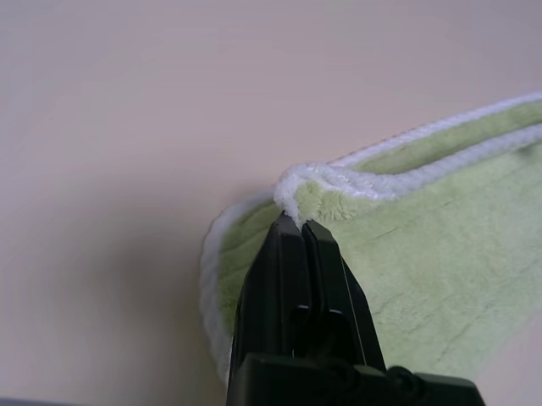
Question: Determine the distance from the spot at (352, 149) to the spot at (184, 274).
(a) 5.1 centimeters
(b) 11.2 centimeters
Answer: (b) 11.2 centimeters

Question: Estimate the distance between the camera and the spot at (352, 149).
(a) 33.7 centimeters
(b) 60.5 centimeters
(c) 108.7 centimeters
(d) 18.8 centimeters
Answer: (d) 18.8 centimeters

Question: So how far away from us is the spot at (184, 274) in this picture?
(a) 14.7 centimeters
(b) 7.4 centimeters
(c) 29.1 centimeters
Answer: (a) 14.7 centimeters

